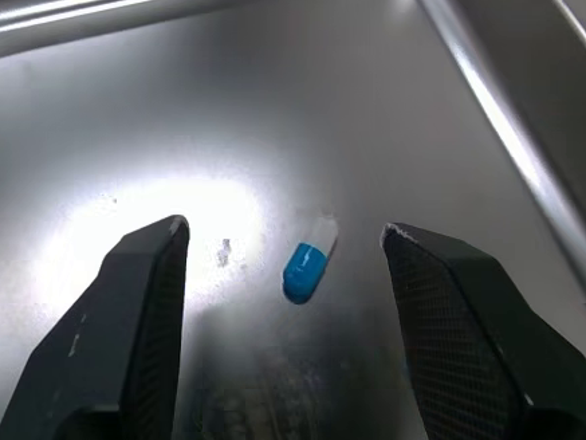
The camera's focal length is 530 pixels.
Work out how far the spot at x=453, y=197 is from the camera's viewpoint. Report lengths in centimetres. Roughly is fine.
14 cm
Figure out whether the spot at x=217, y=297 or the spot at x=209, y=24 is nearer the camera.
The spot at x=217, y=297
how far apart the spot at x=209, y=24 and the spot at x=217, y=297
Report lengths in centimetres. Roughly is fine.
9 cm
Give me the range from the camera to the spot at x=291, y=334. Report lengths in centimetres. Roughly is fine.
12 cm
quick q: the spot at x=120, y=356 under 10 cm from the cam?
Yes
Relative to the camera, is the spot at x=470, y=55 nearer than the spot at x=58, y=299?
No
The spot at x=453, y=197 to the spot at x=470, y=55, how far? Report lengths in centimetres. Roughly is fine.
5 cm
